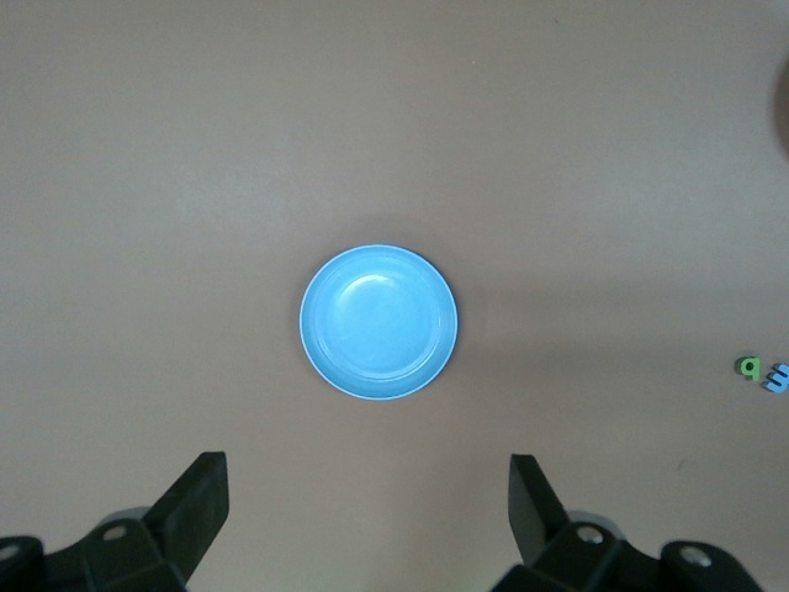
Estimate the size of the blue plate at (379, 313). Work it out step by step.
Actual size ~ 19.9 cm
Edges: (300, 322), (456, 322)
Size in the image = 456 - 300 = 156 px
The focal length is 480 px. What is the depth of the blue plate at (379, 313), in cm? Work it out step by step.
Depth = focal length * actual size / size in the image = 480 * 19.9 / 156 = 61.2 cm
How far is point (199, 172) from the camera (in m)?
0.61
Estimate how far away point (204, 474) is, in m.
0.13
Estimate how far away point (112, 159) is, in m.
0.61
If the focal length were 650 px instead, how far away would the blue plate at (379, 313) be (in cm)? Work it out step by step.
Depth = focal length * actual size / size in the image = 650 * 19.9 / 156 = 82.9 cm
